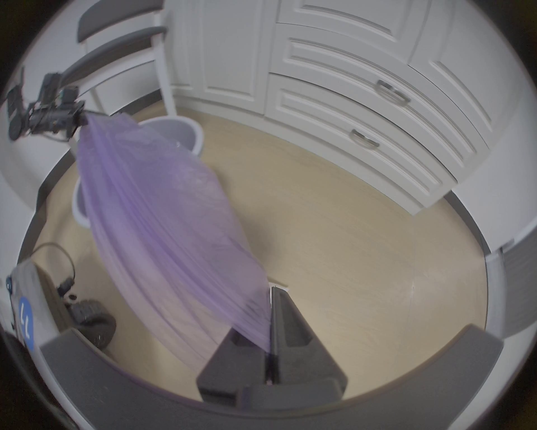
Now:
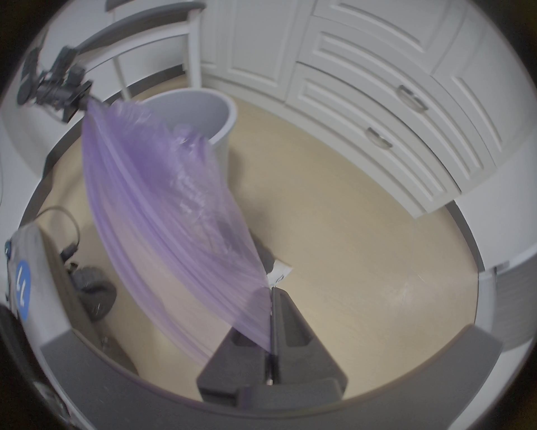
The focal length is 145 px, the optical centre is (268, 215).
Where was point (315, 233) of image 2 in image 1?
[309, 248]
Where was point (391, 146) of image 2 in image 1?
[378, 145]
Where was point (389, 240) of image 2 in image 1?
[389, 242]
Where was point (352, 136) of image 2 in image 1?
[336, 140]
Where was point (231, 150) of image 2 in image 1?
[216, 170]
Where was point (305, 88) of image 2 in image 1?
[282, 98]
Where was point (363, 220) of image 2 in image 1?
[358, 225]
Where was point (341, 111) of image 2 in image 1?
[321, 117]
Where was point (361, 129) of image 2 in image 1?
[344, 132]
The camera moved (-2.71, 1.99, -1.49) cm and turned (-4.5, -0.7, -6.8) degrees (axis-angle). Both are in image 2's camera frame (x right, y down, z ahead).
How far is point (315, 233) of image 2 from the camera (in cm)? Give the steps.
Same point in image 1: (309, 248)
Lens distortion: small
With the camera's turn undone = (309, 248) rotated by (4.5, 0.7, 6.8) degrees = (307, 241)
Disparity in x = 307 - 315 = -8 px, too small to triangulate
Depth by eye ≈ 38.8 cm
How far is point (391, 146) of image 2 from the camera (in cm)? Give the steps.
Same point in image 1: (378, 145)
Lens distortion: too large to triangulate
Depth by eye ≈ 38.8 cm
